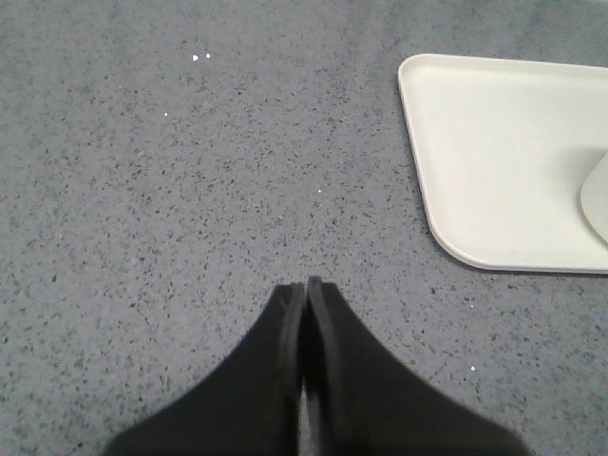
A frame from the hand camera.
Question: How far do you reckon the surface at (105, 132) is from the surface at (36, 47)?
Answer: 4.7 inches

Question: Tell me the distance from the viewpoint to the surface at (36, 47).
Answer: 15.3 inches

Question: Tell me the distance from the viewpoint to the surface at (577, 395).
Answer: 10.0 inches

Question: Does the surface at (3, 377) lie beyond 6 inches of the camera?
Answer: yep

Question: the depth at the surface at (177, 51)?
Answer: 15.9 inches

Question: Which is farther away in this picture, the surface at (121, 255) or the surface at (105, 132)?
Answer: the surface at (105, 132)

